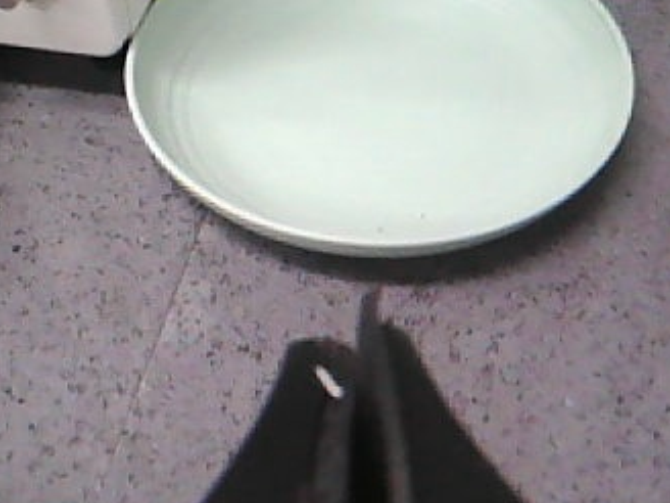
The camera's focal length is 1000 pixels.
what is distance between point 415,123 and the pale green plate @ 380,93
2.3 centimetres
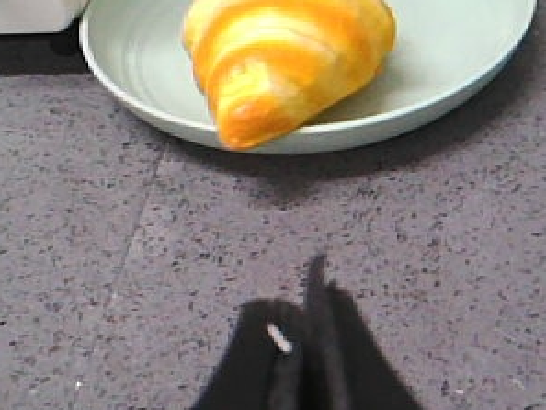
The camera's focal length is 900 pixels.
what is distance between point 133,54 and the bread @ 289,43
11.5 centimetres
